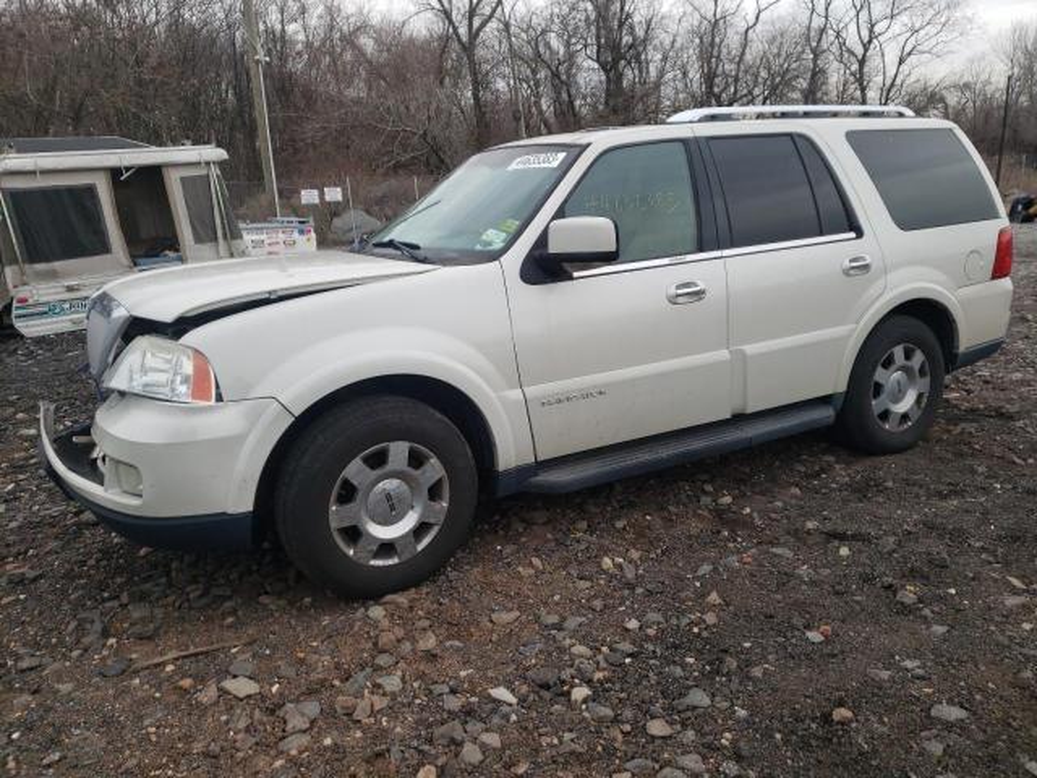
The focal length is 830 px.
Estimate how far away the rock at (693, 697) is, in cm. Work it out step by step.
Endpoints: (674, 703), (711, 700)
Real size ≈ 12.4 cm
Apparent size = √((711 - 674)² + (703 - 700)²) = 37 px
Depth = focal length × real size / apparent size = 830 × 12.4 / 37 = 278.2 cm
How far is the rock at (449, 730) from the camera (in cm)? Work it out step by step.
Endpoints: (433, 733), (465, 733)
Real size ≈ 10.1 cm
Apparent size = 465 - 433 = 32 px
Depth = focal length × real size / apparent size = 830 × 10.1 / 32 = 262.0 cm
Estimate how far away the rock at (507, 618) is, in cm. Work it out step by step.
Endpoints: (490, 618), (520, 616)
Real size ≈ 11.7 cm
Apparent size = √((520 - 490)² + (618 - 616)²) = 30 px
Depth = focal length × real size / apparent size = 830 × 11.7 / 30 = 323.7 cm
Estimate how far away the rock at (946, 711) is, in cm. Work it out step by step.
Endpoints: (930, 709), (967, 717)
Real size ≈ 11.9 cm
Apparent size = √((967 - 930)² + (717 - 709)²) = 38 px
Depth = focal length × real size / apparent size = 830 × 11.9 / 38 = 259.9 cm
